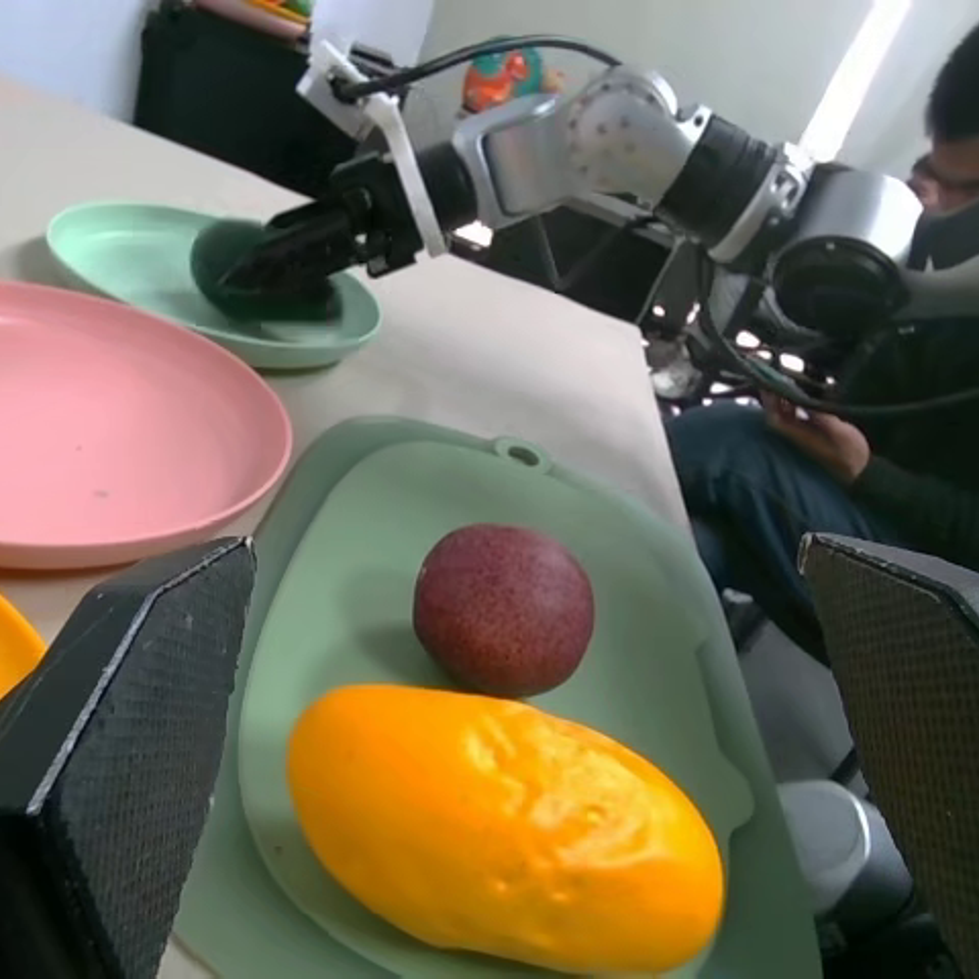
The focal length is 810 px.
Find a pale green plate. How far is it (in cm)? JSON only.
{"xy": [337, 627], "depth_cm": 27.5}
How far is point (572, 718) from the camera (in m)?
0.278
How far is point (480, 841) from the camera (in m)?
0.172
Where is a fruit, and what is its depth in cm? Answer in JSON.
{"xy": [490, 825], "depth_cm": 17.4}
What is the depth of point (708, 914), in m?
0.183
